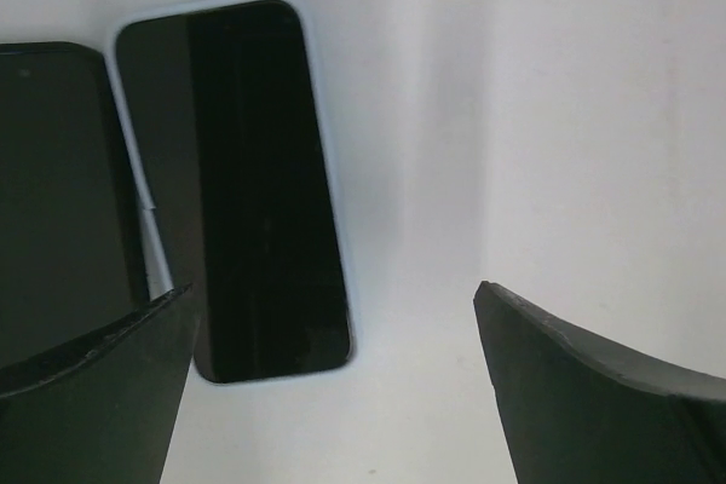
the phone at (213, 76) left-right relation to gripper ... Left.
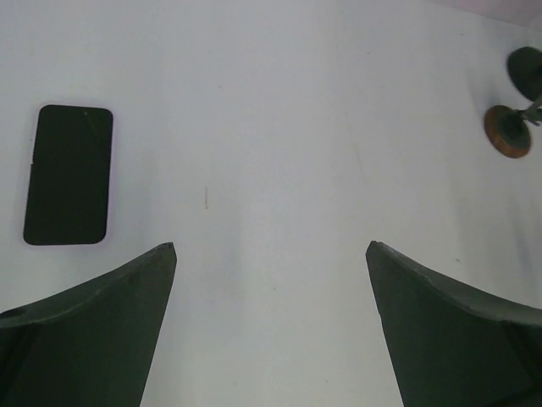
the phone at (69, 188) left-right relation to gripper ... Left.
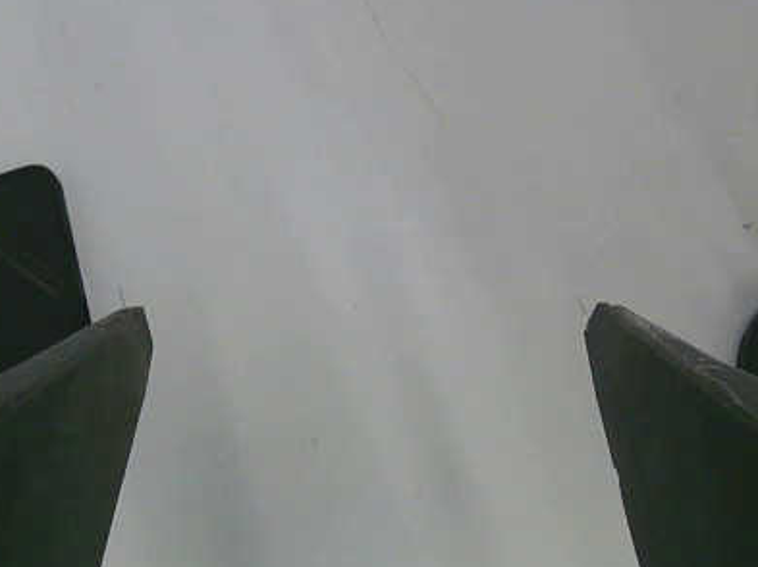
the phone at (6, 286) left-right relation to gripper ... Left.
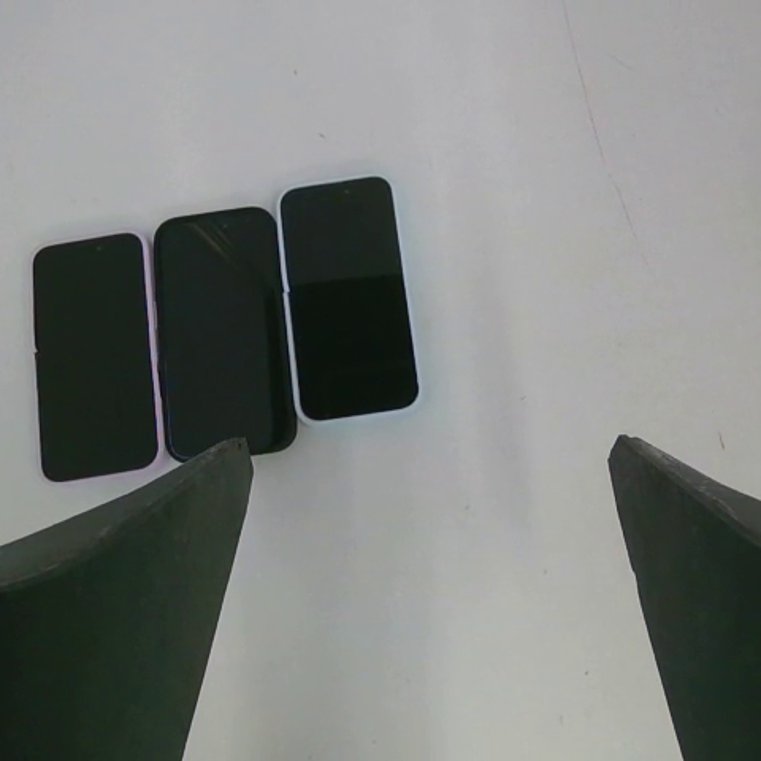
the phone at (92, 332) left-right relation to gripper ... Left.
